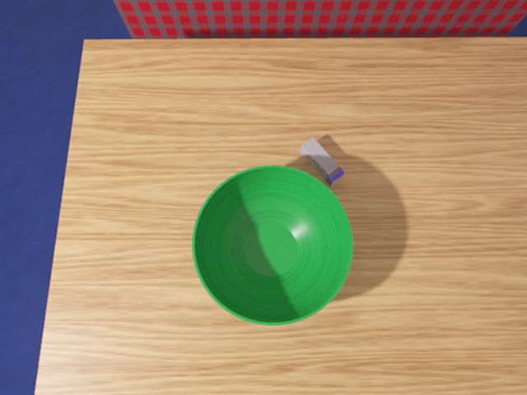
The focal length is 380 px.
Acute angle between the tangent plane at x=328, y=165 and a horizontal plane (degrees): 0 deg
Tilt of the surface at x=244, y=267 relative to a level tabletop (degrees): 31 deg
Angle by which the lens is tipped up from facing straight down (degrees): 15 deg
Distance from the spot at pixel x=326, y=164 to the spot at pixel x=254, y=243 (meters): 0.148 metres
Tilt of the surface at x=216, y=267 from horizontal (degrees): 50 deg
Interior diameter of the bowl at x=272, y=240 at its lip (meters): 0.182 metres
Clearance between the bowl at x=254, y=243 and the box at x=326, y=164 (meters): 0.043 metres
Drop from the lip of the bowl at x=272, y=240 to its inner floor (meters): 0.074 metres
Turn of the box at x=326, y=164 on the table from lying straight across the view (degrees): 52 deg
